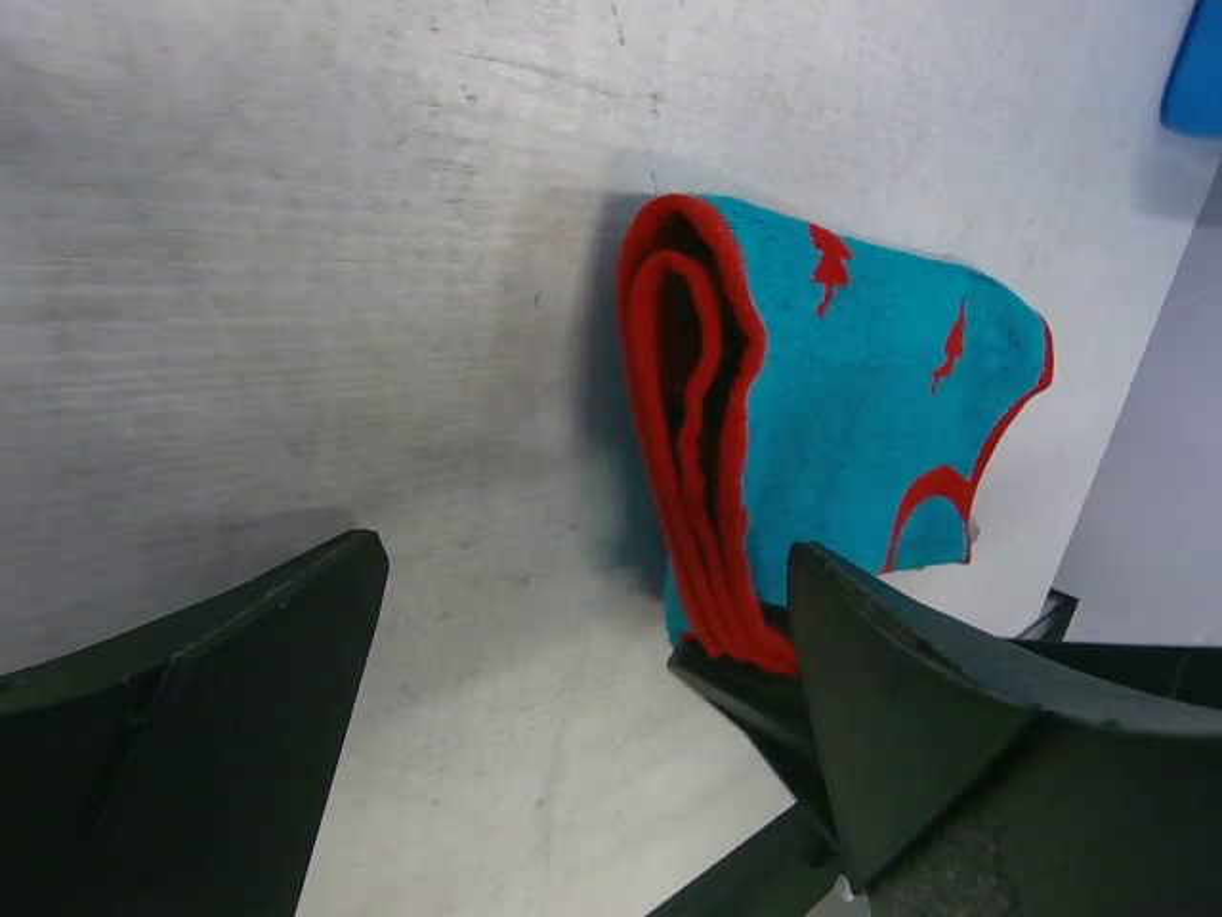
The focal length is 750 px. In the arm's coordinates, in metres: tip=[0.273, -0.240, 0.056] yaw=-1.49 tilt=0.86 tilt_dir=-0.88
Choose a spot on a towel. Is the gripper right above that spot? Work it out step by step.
Towel: pixel (829, 383)
Going straight down, the gripper lands at: (470, 486)
Error right in the picture ≈ 0.093 m
Error up in the picture ≈ 0.014 m
Picture right, in the arm's axes = (cos(yaw), sin(yaw)) = (cos(-1.49), sin(-1.49)) = (0.081, -0.997)
Picture up, in the arm's axes = (-sin(yaw), cos(yaw)) = (0.997, 0.081)
Move = error right · picture right + error up · picture up = 0.093 · (0.081, -0.997) + 0.014 · (0.997, 0.081) = (0.021, -0.092) m
Goal = tip + move = (0.273, -0.240) + (0.021, -0.092) = (0.294, -0.332) m
Distance to move = √(0.021² + (-0.092)²) = 0.094 m
Lined up (within 0.02 m)? 0.094 ≥ 0.02, so no
